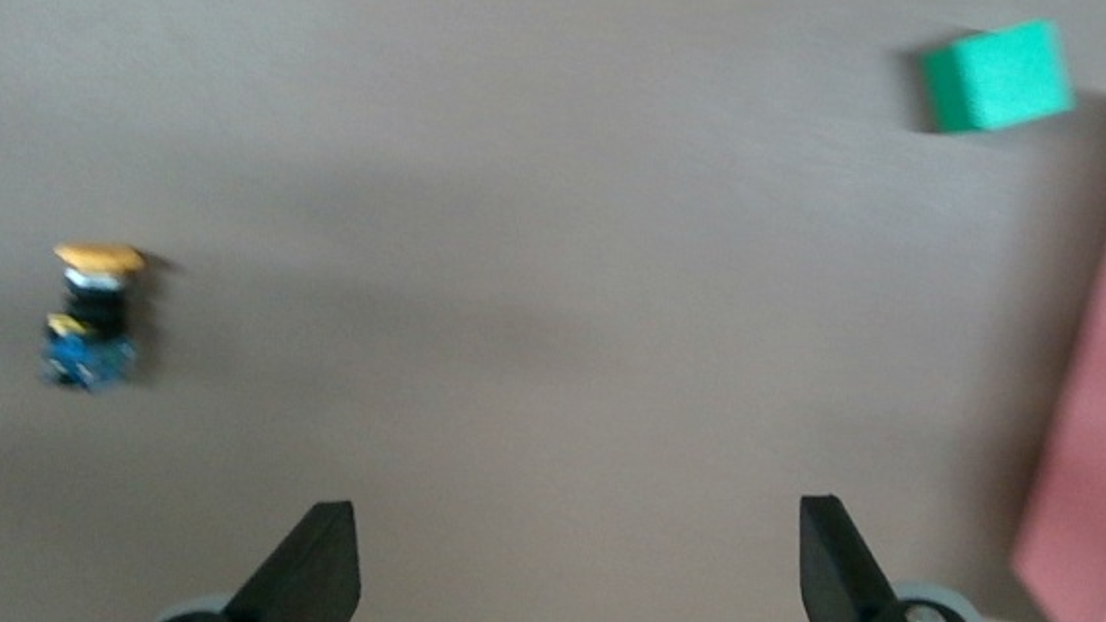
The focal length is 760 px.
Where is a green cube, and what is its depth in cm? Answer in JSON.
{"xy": [1003, 77], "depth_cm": 39.2}
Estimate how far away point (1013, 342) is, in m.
0.461
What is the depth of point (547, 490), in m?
0.468
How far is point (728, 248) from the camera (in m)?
0.453
